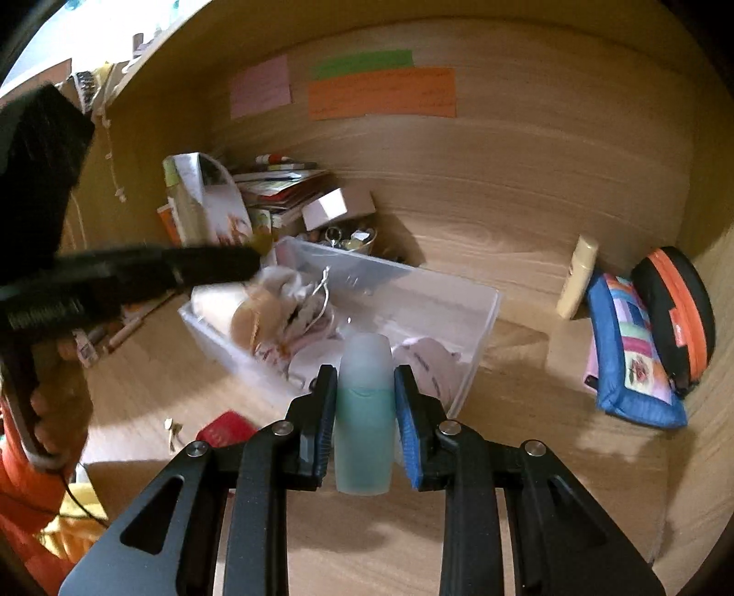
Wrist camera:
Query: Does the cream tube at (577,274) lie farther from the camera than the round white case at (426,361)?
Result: Yep
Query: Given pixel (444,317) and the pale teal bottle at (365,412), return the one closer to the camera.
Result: The pale teal bottle at (365,412)
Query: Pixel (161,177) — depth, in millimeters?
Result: Approximately 377 millimeters
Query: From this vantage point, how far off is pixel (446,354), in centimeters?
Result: Approximately 19.4 centimeters
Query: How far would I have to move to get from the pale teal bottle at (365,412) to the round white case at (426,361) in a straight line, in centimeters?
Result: Approximately 9.2 centimeters
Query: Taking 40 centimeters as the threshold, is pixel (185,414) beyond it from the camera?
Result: Nope
